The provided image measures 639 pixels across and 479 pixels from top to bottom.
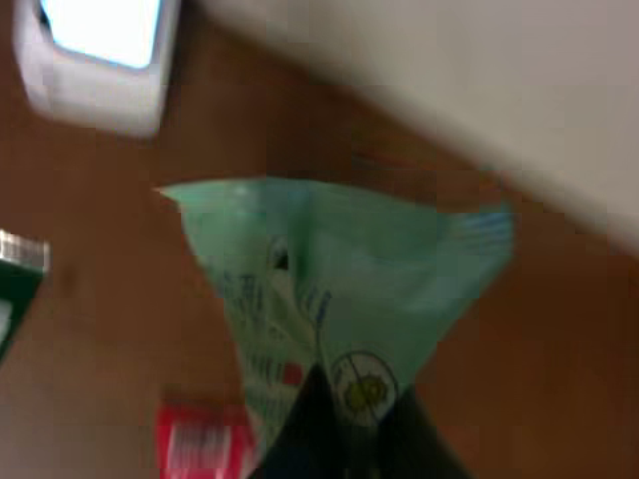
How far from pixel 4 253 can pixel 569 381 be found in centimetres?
60.4

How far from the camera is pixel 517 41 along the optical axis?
1.187 feet

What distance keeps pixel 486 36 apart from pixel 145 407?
0.415m

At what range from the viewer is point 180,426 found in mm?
346

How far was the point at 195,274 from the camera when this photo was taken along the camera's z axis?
0.365 metres

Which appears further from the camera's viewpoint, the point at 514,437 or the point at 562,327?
the point at 562,327

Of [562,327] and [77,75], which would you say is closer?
[77,75]

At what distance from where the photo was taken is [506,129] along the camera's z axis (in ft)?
1.589

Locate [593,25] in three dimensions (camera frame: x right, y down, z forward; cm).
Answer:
(21.9, -17.1, 32.8)

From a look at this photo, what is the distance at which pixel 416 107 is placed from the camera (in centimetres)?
47.8

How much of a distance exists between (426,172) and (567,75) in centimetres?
16.3

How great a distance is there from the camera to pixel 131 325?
0.342 metres

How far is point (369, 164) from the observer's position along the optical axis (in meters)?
0.446

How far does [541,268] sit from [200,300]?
0.415m

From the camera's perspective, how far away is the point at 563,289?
1.786 feet

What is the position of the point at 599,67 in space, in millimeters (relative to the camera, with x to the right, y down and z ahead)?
(249, -153, 365)

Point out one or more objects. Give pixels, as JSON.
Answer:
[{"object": "pale green packet", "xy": [325, 278]}]

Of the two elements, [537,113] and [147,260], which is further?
[537,113]
